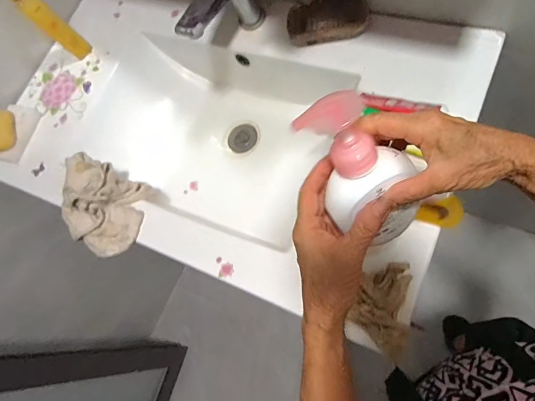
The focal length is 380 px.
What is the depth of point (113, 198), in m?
0.55
